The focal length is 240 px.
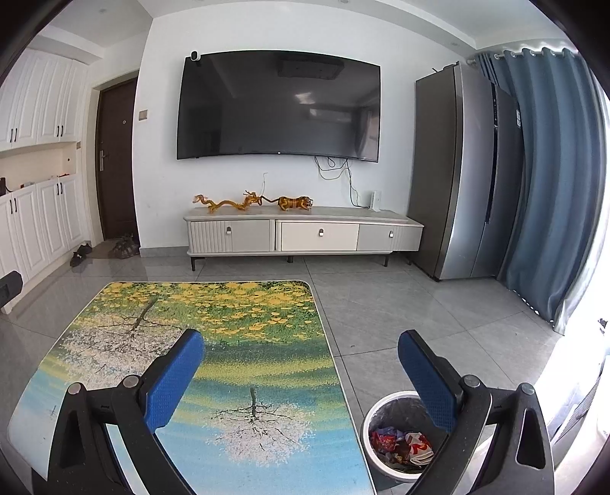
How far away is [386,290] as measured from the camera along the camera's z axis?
59.11 inches

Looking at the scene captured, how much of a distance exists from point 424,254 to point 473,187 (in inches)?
27.69

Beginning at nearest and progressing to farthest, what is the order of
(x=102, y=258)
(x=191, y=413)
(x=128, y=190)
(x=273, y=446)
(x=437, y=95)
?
(x=273, y=446)
(x=191, y=413)
(x=437, y=95)
(x=102, y=258)
(x=128, y=190)

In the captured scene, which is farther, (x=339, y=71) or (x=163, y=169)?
(x=163, y=169)

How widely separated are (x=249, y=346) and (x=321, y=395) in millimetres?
154

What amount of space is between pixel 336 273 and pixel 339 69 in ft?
5.325

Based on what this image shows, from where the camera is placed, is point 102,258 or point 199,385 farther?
point 102,258

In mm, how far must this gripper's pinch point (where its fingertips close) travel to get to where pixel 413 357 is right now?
63

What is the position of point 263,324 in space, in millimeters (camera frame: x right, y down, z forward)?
(-73, 114, 440)

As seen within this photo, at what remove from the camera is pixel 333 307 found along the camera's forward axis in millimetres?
1309

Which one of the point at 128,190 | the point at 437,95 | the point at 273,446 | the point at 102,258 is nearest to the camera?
the point at 273,446

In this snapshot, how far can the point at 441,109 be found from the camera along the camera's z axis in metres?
1.261

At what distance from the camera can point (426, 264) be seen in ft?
5.714

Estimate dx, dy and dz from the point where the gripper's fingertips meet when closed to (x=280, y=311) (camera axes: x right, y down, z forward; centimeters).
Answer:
(-4.4, 6.0, 35.5)

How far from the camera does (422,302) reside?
1370 millimetres

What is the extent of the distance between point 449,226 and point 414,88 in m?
1.308

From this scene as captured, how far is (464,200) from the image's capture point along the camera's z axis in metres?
1.330

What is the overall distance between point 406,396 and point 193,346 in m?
0.584

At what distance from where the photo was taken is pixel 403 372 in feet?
2.813

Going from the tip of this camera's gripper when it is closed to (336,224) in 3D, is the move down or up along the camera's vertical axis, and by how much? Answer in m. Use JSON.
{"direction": "up", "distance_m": 0.321}

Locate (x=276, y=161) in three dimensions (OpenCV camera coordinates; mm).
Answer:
(-186, -787, 1653)

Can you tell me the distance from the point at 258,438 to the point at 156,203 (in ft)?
6.401

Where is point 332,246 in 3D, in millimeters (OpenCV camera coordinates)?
(226, -134, 1698)

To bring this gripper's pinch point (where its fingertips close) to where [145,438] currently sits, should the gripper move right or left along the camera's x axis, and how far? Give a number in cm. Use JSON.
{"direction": "left", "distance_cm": 4.3}

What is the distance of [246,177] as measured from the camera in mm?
1661

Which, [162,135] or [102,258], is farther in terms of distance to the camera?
[102,258]

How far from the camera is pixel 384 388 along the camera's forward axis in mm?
789
